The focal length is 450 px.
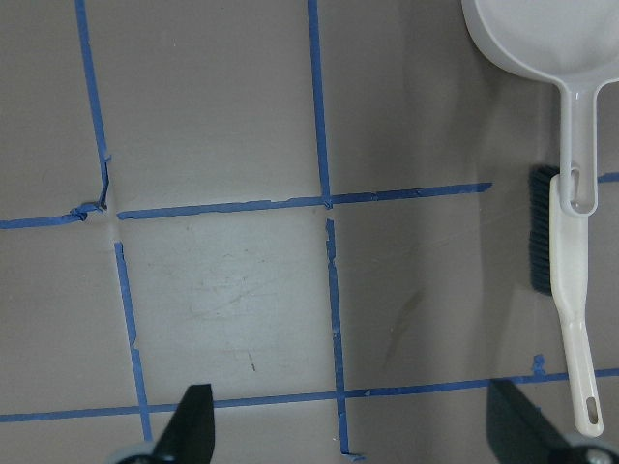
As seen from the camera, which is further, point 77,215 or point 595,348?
point 595,348

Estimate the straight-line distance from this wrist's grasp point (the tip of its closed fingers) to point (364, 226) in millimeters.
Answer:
357

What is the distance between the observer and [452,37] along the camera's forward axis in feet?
1.551

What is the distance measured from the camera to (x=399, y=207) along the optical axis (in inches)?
19.87

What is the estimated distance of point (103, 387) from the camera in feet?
1.774

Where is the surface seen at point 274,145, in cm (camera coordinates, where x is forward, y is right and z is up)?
(49.0, -4.1, 9.7)

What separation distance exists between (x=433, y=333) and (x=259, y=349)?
0.682 ft

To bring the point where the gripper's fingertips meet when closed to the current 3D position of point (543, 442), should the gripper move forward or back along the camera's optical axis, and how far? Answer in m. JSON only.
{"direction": "back", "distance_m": 0.050}

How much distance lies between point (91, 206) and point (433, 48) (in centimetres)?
41.0

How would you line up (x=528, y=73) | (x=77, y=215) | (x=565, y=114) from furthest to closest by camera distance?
(x=77, y=215) → (x=528, y=73) → (x=565, y=114)

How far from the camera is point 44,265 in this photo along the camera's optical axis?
0.512m

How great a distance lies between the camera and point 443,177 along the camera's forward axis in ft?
1.638

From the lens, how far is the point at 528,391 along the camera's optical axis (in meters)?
0.549

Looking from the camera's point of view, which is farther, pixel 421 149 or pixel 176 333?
pixel 176 333

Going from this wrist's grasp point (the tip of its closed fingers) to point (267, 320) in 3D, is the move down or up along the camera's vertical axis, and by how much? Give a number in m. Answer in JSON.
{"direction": "down", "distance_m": 0.045}

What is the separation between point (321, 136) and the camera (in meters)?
0.489

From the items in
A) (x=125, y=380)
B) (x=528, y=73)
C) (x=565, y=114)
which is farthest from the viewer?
(x=125, y=380)

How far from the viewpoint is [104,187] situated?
49.6cm

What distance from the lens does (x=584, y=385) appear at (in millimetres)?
462

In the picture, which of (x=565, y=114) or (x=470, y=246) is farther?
(x=470, y=246)

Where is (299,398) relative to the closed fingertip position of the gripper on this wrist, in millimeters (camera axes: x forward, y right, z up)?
(386, -28, -144)

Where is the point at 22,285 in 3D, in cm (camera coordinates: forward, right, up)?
(51.6, -33.4, -6.0)

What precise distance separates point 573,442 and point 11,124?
0.762m

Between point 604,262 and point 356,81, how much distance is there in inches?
13.95

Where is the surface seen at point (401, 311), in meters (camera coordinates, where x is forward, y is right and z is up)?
(0.528, 0.105, -0.092)

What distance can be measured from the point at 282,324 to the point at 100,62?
0.349 m

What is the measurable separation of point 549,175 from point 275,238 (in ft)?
1.034
